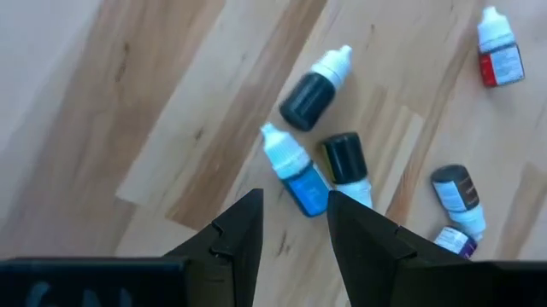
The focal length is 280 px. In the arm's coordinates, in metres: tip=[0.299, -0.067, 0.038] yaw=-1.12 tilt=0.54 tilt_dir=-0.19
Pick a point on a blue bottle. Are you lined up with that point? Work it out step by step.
Blue bottle: at (295, 171)
Spot straight below the gripper: (273, 198)
Gap right in the picture ≈ 0.005 m
Gap up in the picture ≈ 0.013 m
Picture right, in the arm's axes = (cos(yaw), sin(yaw)) = (cos(-1.12), sin(-1.12)) = (0.436, -0.900)
Picture up, in the arm's axes = (-sin(yaw), cos(yaw)) = (0.900, 0.436)
Move = gap right × picture right + gap up × picture up = 0.005 × (0.436, -0.900) + 0.013 × (0.900, 0.436) = (0.014, 0.001) m
Goal = tip + move = (0.299, -0.067) + (0.014, 0.001) = (0.313, -0.066) m
Distance to move = √(0.014² + 0.001²) = 0.014 m
Lined up (within 0.02 m)? 0.014 < 0.02, so yes
